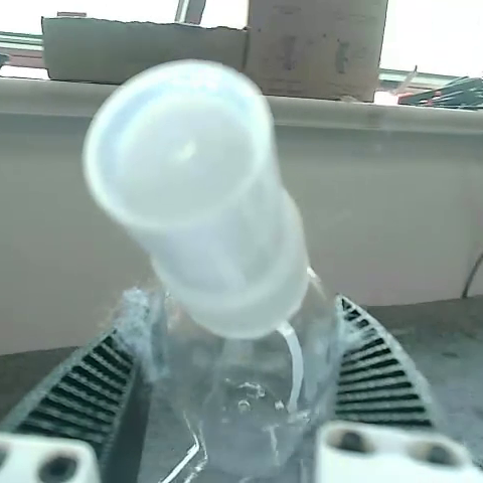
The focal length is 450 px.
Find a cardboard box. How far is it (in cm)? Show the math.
Position in the image: (97, 50)
Opposite edges: (44, 47), (243, 59)
Size in pixels = √((243 - 44)² + (59 - 47)²) = 199 px
Physical size ≈ 18.0 cm
Depth = focal length · physical size / size in pixels = 450 · 18.0 / 199 = 40.7 cm
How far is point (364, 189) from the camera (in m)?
0.563
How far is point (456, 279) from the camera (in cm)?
65.0
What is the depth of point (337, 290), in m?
0.585
